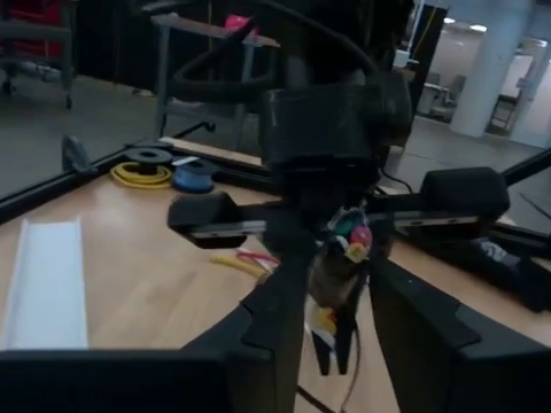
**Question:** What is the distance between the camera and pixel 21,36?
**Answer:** roughly 124.3 in

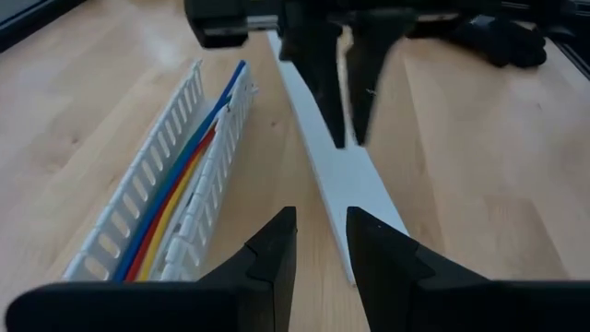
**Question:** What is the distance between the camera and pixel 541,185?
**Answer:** roughly 9.9 in

